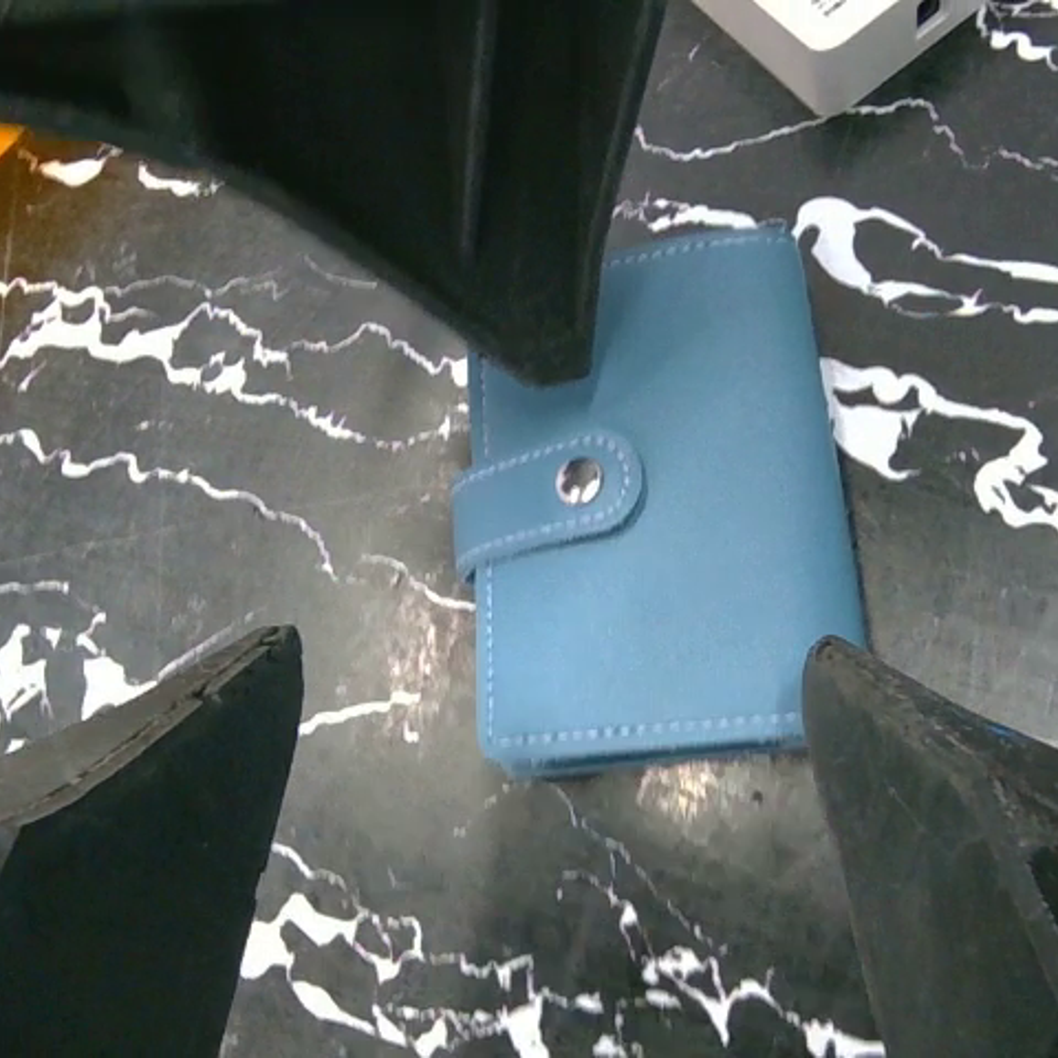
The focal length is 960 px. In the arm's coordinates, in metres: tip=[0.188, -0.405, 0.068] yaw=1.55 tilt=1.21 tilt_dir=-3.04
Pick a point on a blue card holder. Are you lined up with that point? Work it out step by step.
Blue card holder: at (664, 519)
Spot straight below the gripper: (603, 682)
Gap right in the image ≈ 0.012 m
Gap up in the image ≈ 0.030 m
Image right, in the arm's axes = (cos(yaw), sin(yaw)) = (cos(1.55), sin(1.55)) = (0.021, 1.000)
Image up, in the arm's axes = (-sin(yaw), cos(yaw)) = (-1.000, 0.021)
Move = gap right × image right + gap up × image up = 0.012 × (0.021, 1.000) + 0.030 × (-1.000, 0.021) = (-0.030, 0.013) m
Target = tip + move = (0.188, -0.405) + (-0.030, 0.013) = (0.158, -0.392) m
Distance to move = √((-0.030)² + 0.013²) = 0.033 m
Lined up (within 0.02 m)? 0.033 ≥ 0.02, so no
